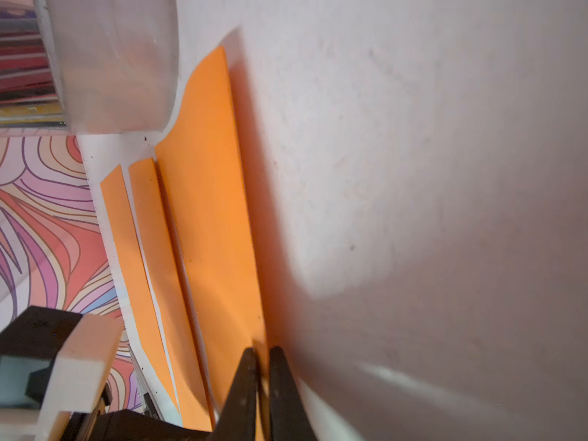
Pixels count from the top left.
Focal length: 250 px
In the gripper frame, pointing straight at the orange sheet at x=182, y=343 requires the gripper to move down.
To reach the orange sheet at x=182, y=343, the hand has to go left.
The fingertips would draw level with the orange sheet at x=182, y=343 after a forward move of 8.6 centimeters.
